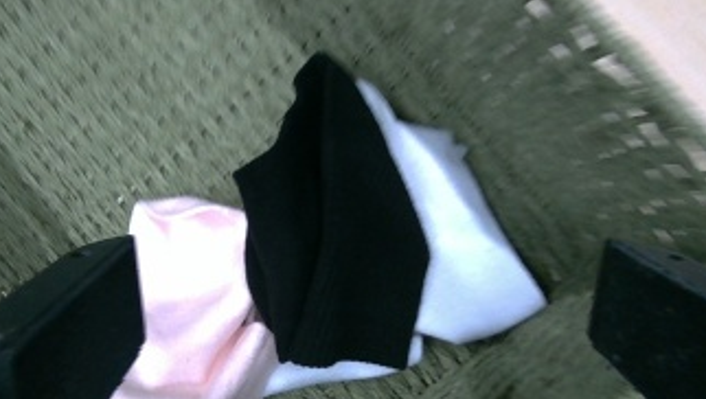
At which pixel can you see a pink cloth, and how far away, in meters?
[187, 323], 0.215 meters

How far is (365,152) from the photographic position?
0.202m

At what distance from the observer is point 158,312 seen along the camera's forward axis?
223 mm

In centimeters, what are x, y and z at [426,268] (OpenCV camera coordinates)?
(3.5, 3.3, 23.1)

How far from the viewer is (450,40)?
0.729ft

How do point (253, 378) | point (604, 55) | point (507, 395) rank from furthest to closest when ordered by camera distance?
1. point (253, 378)
2. point (507, 395)
3. point (604, 55)

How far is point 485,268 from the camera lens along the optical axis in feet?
0.753

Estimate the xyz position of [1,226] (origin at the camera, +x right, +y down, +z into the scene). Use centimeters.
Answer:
(-20.0, 1.5, 25.6)

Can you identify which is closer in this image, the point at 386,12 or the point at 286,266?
the point at 286,266

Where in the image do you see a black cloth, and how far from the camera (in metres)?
(332, 233), 0.187 metres

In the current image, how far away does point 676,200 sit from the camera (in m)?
0.166

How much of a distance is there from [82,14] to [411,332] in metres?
0.256

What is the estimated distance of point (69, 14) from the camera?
271 mm

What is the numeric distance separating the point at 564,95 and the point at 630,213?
0.056 meters

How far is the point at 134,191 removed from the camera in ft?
0.855

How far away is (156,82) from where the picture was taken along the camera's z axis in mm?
267

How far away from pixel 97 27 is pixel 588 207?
0.278 meters

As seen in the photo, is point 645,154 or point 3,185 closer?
point 645,154

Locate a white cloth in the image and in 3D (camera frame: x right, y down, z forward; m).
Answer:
(468, 257), at (0.055, 0.028, 0.231)
